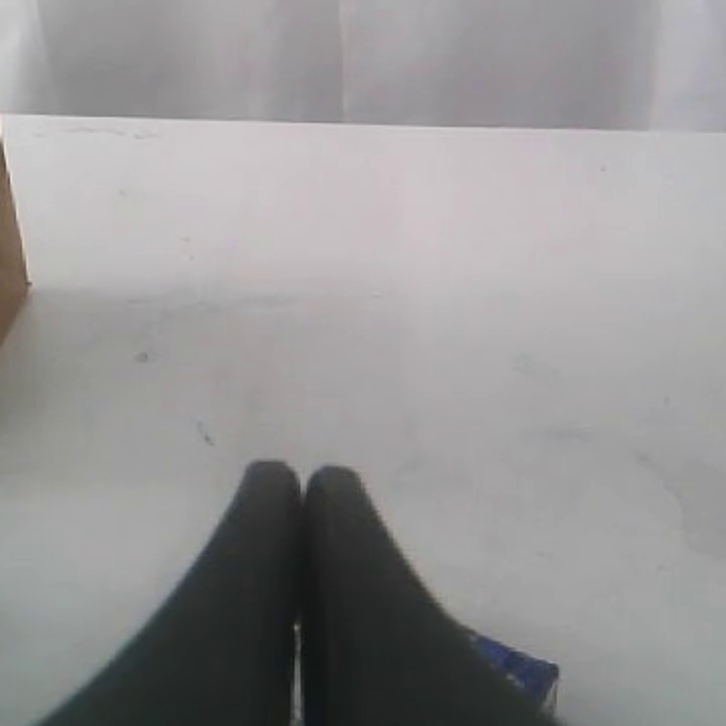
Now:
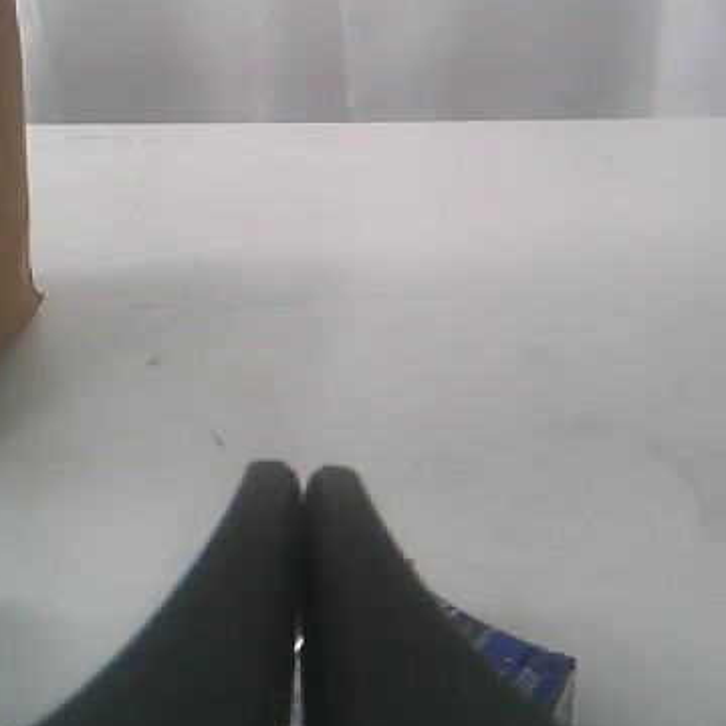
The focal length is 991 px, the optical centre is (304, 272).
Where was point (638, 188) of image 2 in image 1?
[632, 200]
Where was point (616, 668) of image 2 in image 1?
[598, 676]
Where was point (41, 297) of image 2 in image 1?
[30, 285]
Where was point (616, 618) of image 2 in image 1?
[600, 626]
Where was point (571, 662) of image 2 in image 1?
[554, 670]
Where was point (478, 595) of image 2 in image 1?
[463, 600]
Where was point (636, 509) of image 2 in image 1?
[622, 518]
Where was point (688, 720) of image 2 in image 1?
out of view
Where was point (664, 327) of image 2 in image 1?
[654, 339]
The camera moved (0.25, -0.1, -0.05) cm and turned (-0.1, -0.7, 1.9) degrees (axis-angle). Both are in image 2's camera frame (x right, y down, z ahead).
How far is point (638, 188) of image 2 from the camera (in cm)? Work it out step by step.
In image 1: (632, 200)
Lens distortion: small
Without the rotation = (632, 200) rotated by (0.1, 0.7, -1.9) degrees = (643, 187)
Disparity in x = 643 − 638 = 5 px, too small to triangulate
Depth ≈ 60.2 cm
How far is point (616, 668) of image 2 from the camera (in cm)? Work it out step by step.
In image 1: (598, 676)
Lens distortion: small
Without the rotation = (598, 676) rotated by (0.1, 0.7, -1.9) degrees = (624, 665)
Disparity in x = 624 − 616 = 8 px, too small to triangulate
Depth ≈ 30.8 cm
